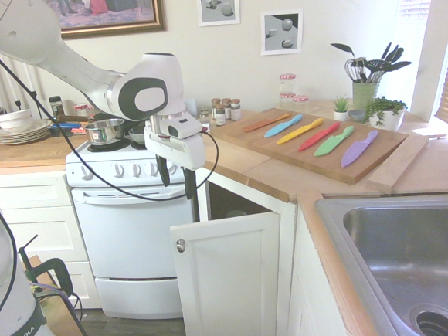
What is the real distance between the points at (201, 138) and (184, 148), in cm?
4.7
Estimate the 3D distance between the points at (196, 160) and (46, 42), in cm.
36.5
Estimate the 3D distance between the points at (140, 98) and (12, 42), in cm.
22.5
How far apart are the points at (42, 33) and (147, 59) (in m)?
0.22
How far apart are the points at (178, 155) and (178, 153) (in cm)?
0.6
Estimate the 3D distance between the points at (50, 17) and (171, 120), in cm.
30.5
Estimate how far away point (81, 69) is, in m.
0.62
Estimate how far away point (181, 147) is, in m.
0.69
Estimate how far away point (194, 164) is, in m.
0.68
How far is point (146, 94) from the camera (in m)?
0.60
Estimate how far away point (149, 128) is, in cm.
76.9
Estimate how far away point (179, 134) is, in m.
0.65
